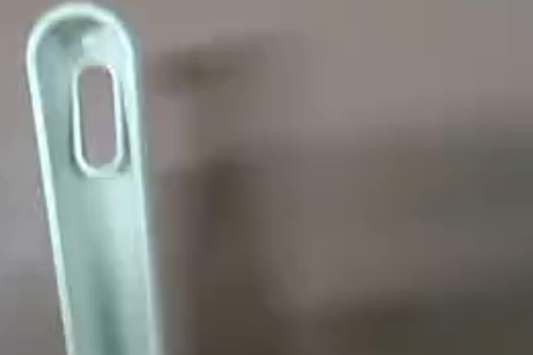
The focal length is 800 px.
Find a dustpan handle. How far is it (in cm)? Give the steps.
Pixel: (101, 229)
Edge pixels: (49, 217), (147, 207)
Size in the image = sqrt((147 - 49)^2 + (217 - 207)^2) = 99 px
True size ≈ 3.0 cm
Depth = focal length * true size / size in the image = 800 * 3.0 / 99 = 24.2 cm
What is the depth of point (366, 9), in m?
0.295
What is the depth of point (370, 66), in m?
0.295
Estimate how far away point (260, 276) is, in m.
0.302
